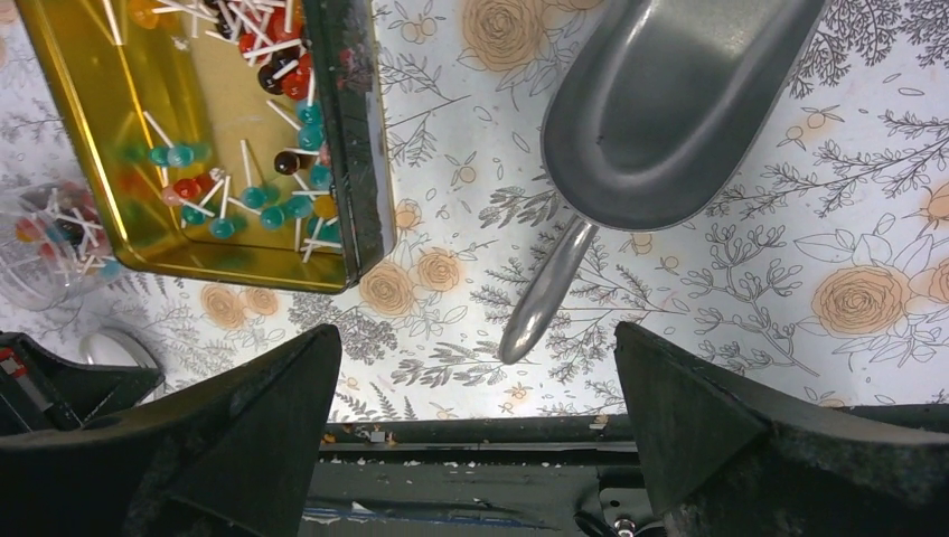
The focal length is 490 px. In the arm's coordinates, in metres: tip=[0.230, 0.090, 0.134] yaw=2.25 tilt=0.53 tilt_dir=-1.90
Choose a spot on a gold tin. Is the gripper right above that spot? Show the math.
Gold tin: at (172, 75)
Where the gripper would land: (550, 210)
Error right in the image ≈ -0.233 m
Error up in the image ≈ 0.068 m
Image right, in the arm's axes = (cos(yaw), sin(yaw)) = (cos(2.25), sin(2.25)) = (-0.628, 0.778)
Image up, in the arm's axes = (-sin(yaw), cos(yaw)) = (-0.778, -0.628)
Move = error right × image right + error up × image up = -0.233 × (-0.628, 0.778) + 0.068 × (-0.778, -0.628) = (0.093, -0.224) m
Goal = tip + move = (0.230, 0.090) + (0.093, -0.224) = (0.323, -0.134) m
Length of the move = √(0.093² + (-0.224)²) = 0.243 m
Lined up (within 0.02 m)? 0.243 ≥ 0.02, so no
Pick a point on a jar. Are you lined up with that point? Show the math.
Jar: at (57, 262)
Where the gripper would land: (550, 210)
Error right in the image ≈ -0.369 m
Error up in the image ≈ -0.063 m
Image right, in the arm's axes = (cos(yaw), sin(yaw)) = (cos(2.25), sin(2.25)) = (-0.628, 0.778)
Image up, in the arm's axes = (-sin(yaw), cos(yaw)) = (-0.778, -0.628)
Move = error right × image right + error up × image up = -0.369 × (-0.628, 0.778) + (-0.063) × (-0.778, -0.628) = (0.281, -0.248) m
Goal = tip + move = (0.230, 0.090) + (0.281, -0.248) = (0.511, -0.158) m
Length of the move = √(0.281² + (-0.248)²) = 0.375 m
Lined up (within 0.02 m)? 0.375 ≥ 0.02, so no
